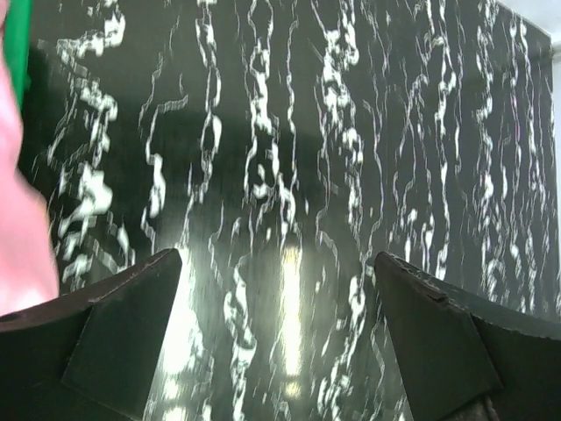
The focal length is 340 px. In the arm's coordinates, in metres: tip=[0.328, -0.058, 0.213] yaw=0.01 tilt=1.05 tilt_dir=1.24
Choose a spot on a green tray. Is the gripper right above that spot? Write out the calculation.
Green tray: at (18, 19)
Spot straight below the gripper: (173, 250)
Offset right in the picture ≈ -0.121 m
Offset up in the picture ≈ 0.158 m
Picture right, in the arm's axes = (cos(yaw), sin(yaw)) = (cos(0.01), sin(0.01)) = (1.000, 0.010)
Picture up, in the arm's axes = (-sin(yaw), cos(yaw)) = (-0.010, 1.000)
Move = offset right × picture right + offset up × picture up = -0.121 × (1.000, 0.010) + 0.158 × (-0.010, 1.000) = (-0.123, 0.157) m
Target = tip + move = (0.328, -0.058) + (-0.123, 0.157) = (0.205, 0.099) m
Length of the move = √((-0.123)² + 0.157²) = 0.199 m
Lined up (within 0.02 m)? 0.199 ≥ 0.02, so no
